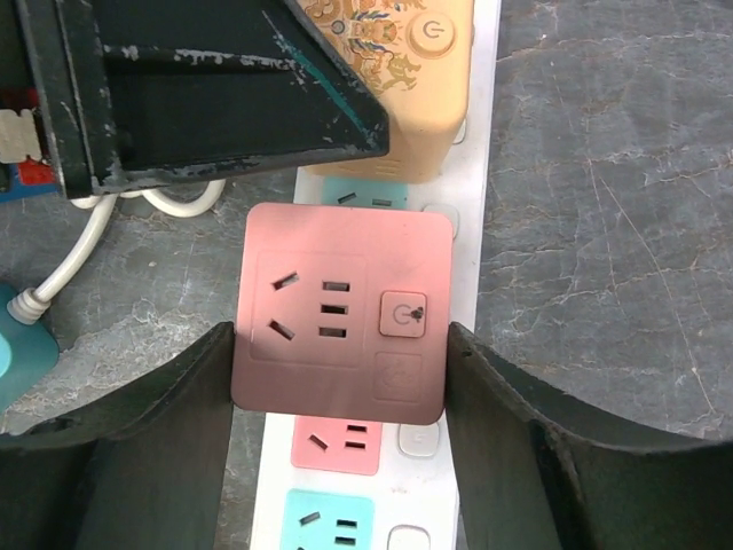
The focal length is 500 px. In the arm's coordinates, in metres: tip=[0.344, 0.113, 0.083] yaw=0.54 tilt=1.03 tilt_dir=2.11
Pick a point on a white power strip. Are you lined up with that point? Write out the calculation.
White power strip: at (410, 489)
Where the gripper would land if it went straight down: (340, 332)
Error right in the picture ≈ 0.026 m
Error up in the picture ≈ -0.058 m
Picture right, in the arm's axes = (cos(yaw), sin(yaw)) = (cos(0.54), sin(0.54)) = (0.858, 0.514)
Picture up, in the arm's axes = (-sin(yaw), cos(yaw)) = (-0.514, 0.858)
Move = error right · picture right + error up · picture up = 0.026 · (0.858, 0.514) + (-0.058) · (-0.514, 0.858) = (0.052, -0.036) m
Target = tip + move = (0.344, 0.113) + (0.052, -0.036) = (0.396, 0.077) m
Length of the move = √(0.052² + (-0.036)²) = 0.063 m
Lined up (within 0.02 m)? 0.063 ≥ 0.02, so no
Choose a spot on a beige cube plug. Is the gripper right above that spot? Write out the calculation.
Beige cube plug: at (400, 39)
Where the gripper would land if it went straight down: (340, 332)
Error right in the picture ≈ 0.018 m
Error up in the picture ≈ 0.086 m
Picture right, in the arm's axes = (cos(yaw), sin(yaw)) = (cos(0.54), sin(0.54)) = (0.858, 0.514)
Picture up, in the arm's axes = (-sin(yaw), cos(yaw)) = (-0.514, 0.858)
Move = error right · picture right + error up · picture up = 0.018 · (0.858, 0.514) + 0.086 · (-0.514, 0.858) = (-0.029, 0.083) m
Target = tip + move = (0.344, 0.113) + (-0.029, 0.083) = (0.315, 0.196) m
Length of the move = √((-0.029)² + 0.083²) = 0.088 m
Lined up (within 0.02 m)? 0.088 ≥ 0.02, so no
